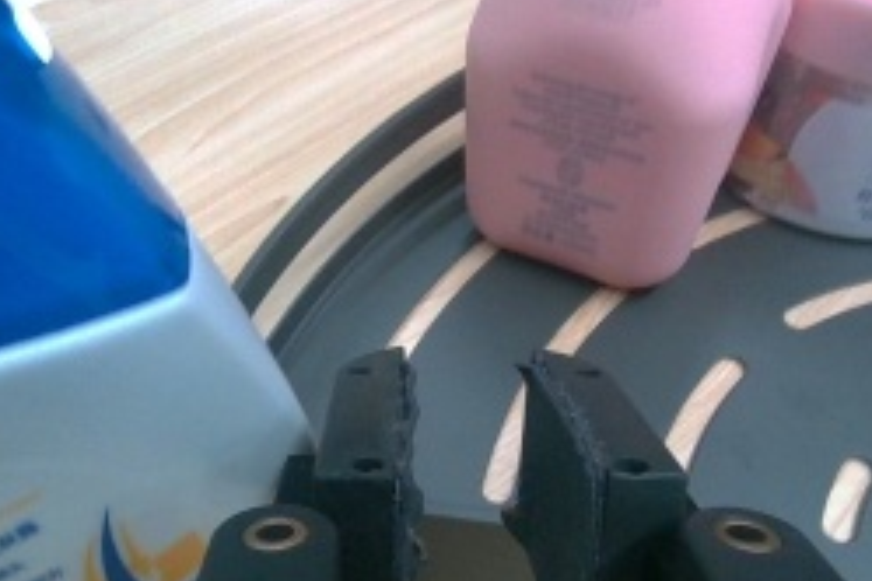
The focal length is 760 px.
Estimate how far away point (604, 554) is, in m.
0.080
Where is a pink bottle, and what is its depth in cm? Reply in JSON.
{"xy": [621, 57], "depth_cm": 16.3}
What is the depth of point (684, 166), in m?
0.179
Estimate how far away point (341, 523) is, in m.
0.079
